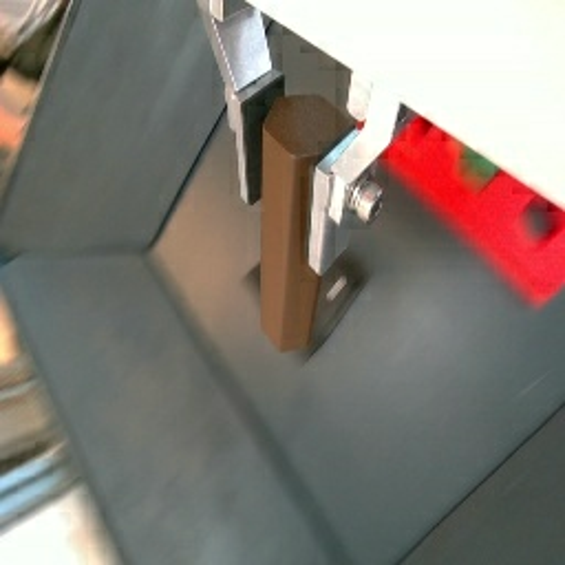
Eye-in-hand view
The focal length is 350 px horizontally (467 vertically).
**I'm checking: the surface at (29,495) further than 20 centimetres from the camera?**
Yes.

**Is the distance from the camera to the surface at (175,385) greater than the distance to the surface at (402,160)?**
Yes.

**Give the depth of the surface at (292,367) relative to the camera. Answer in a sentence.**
The surface at (292,367) sits about 47.7 centimetres away.

